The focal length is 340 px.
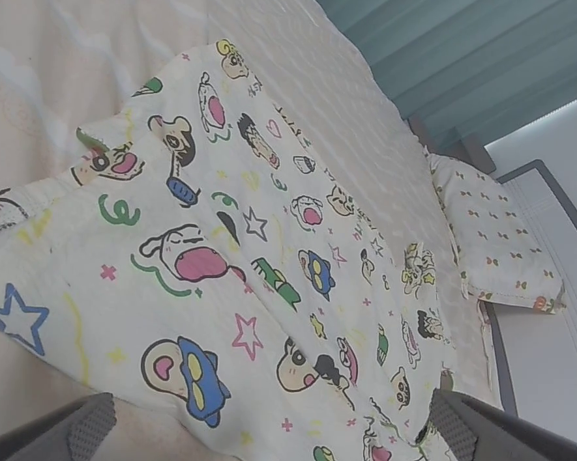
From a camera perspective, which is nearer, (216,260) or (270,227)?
(216,260)

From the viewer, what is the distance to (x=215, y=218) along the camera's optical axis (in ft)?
0.625

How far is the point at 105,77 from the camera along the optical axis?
19.6 cm

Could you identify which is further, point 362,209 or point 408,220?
point 408,220

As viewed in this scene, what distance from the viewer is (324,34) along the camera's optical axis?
0.870 meters

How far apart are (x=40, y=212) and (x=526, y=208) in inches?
60.81

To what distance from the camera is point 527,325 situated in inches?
37.71

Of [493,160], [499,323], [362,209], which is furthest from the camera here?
[493,160]

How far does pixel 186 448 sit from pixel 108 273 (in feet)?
0.305

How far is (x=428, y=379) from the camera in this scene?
1.238 feet

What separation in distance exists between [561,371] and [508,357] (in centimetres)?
17.3

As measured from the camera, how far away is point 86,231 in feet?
0.438

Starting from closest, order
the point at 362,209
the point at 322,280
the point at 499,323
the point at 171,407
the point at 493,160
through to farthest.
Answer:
the point at 171,407 < the point at 322,280 < the point at 362,209 < the point at 499,323 < the point at 493,160

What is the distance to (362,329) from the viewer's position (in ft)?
1.052

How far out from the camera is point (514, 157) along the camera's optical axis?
1.460 meters

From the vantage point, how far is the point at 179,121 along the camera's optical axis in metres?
0.230

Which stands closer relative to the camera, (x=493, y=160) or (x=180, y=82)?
(x=180, y=82)

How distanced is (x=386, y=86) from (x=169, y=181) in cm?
163.5

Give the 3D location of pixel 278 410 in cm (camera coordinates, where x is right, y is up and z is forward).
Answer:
(-0.5, -10.7, 18.5)

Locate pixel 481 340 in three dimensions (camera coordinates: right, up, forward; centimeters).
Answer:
(52.3, -29.6, 82.1)

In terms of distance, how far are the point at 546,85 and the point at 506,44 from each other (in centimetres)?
31.5

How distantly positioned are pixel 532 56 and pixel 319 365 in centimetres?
180.7

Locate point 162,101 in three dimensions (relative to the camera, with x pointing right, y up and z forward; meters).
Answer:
(-0.090, 0.093, 0.224)
